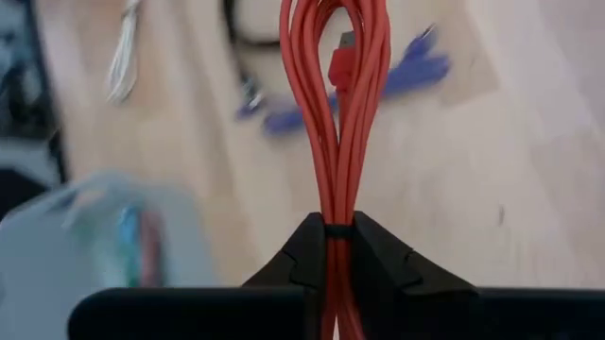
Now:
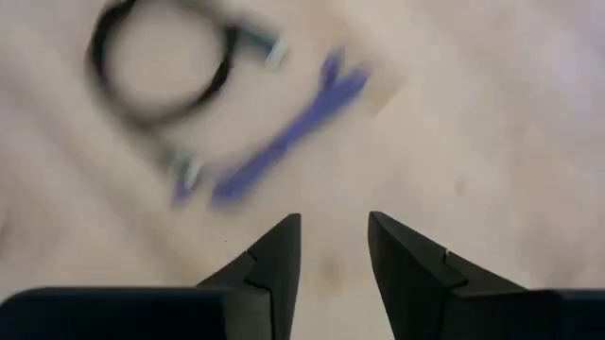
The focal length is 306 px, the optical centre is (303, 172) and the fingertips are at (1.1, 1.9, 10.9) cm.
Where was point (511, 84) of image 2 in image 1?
out of view
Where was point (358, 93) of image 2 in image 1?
[439, 81]
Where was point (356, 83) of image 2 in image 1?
[438, 68]
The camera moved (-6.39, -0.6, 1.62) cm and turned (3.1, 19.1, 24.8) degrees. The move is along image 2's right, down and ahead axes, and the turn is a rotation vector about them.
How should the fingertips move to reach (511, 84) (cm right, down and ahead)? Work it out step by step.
Same point in image 1: out of view, so can't triangulate
Estimated depth: about 26.6 cm
Right of the camera: about 18.4 cm
Down from the camera: about -7.7 cm
From the fingertips = (right, down, depth) - fingertips = (18.4, -7.7, 26.6) - (1.1, 1.9, 10.9) = (17.3, -9.6, 15.7) cm
Would closing now pinch that exact spot? no
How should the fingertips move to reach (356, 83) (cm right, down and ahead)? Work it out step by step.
Same point in image 1: (438, 68)
Lens distortion: small
Without the rotation = (438, 68) rotated by (-3.1, -19.1, -24.8) degrees = (283, 69)
Shift in x = 283 - 356 = -73 px
Pixels from centre = 283 - 303 = -20 px
Depth = (focal length * move right - pixels from centre * move ahead) / shift = (306 * (-6.39) - (-20) * 1.62) / (-73) = (-1955.34 - (-32.4)) / (-73) = -1922.94 / (-73) = 26.3 cm
Right of the camera = (x - centre x) * depth / focal length = (356 - 303) * 26.3 / 306 = 4.6 cm
Down from the camera = (y - centre y) * depth / focal length = (83 - 172) * 26.3 / 306 = -7.6 cm
From the fingertips = (right, down, depth) - fingertips = (4.6, -7.6, 26.3) - (1.1, 1.9, 10.9) = (3.5, -9.5, 15.4) cm
Would closing now pinch that exact spot? no
